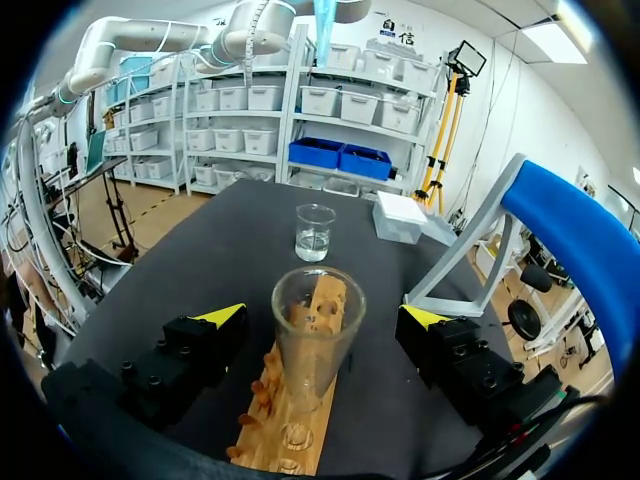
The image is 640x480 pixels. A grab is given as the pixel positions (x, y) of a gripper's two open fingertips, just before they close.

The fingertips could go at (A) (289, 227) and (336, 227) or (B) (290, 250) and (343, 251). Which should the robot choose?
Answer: A

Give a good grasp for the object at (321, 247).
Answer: [[288, 225], [338, 232]]

